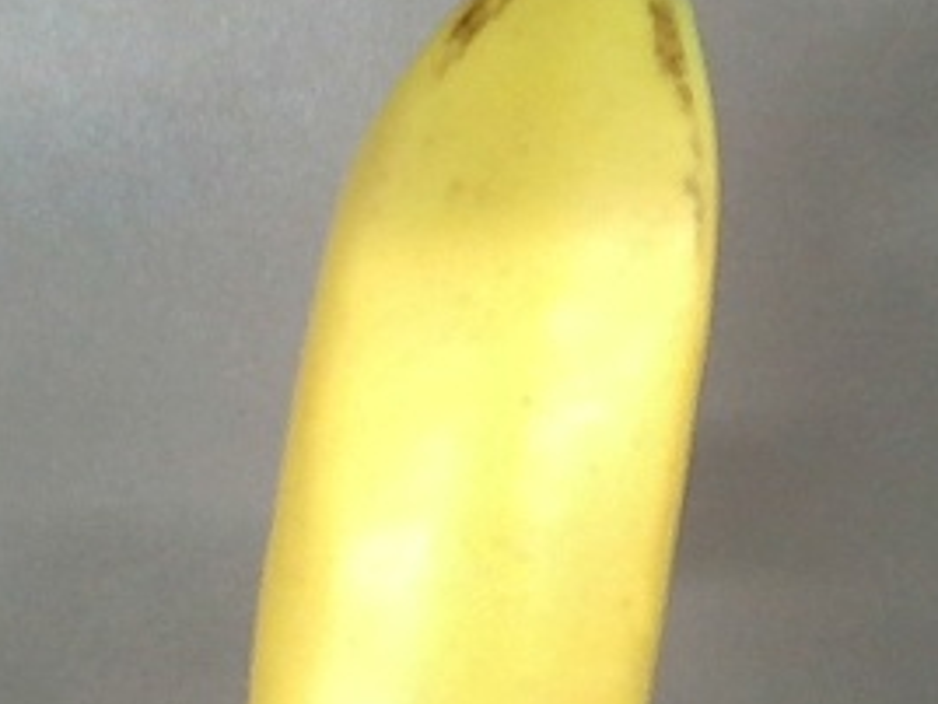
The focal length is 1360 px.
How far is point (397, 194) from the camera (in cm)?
11.3
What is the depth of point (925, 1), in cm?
24.4
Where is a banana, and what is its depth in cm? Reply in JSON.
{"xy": [463, 607], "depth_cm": 10.9}
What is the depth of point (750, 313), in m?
0.26
